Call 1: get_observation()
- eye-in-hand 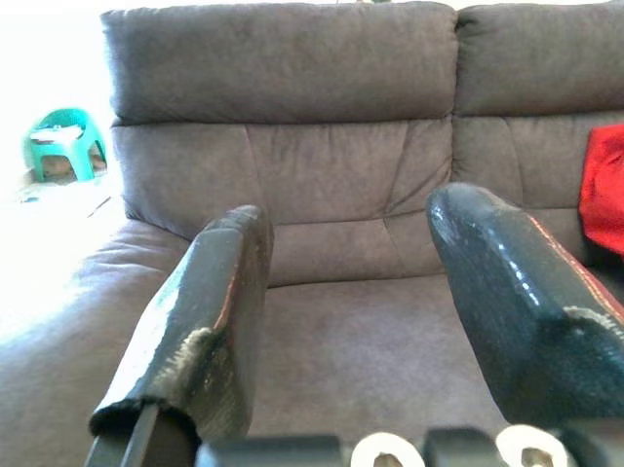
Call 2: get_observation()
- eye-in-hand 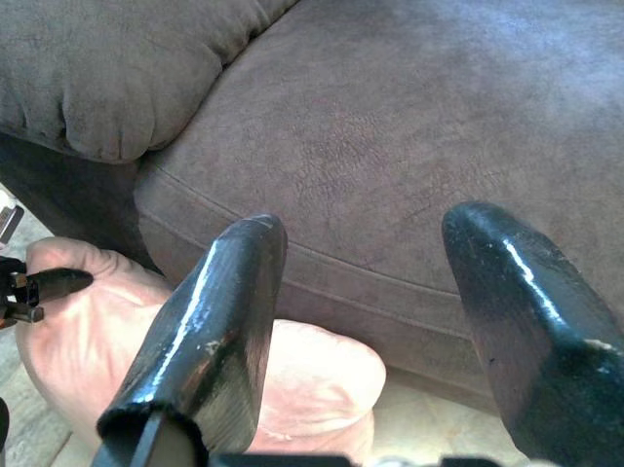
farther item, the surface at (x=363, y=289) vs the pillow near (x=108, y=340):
the pillow near (x=108, y=340)
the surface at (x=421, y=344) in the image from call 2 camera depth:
325 millimeters
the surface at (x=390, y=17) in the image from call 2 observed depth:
392 millimeters
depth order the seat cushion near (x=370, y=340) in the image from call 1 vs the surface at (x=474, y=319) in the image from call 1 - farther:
the seat cushion near (x=370, y=340) in the image from call 1
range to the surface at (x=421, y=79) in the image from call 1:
732 millimeters
